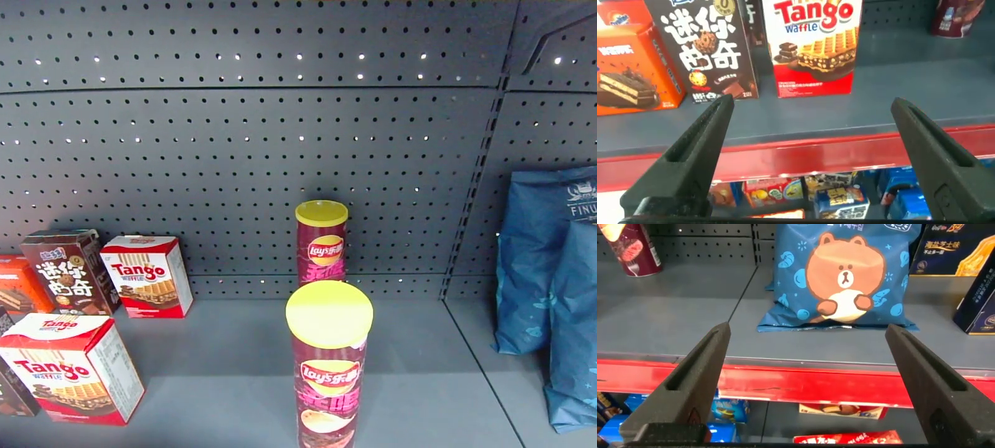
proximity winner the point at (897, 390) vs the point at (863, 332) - The point at (897, 390)
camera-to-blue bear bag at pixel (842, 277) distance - 0.247 meters
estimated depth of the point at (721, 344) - 0.108 meters
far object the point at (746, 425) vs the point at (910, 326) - The point at (746, 425)
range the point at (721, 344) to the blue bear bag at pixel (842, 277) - 0.185 meters
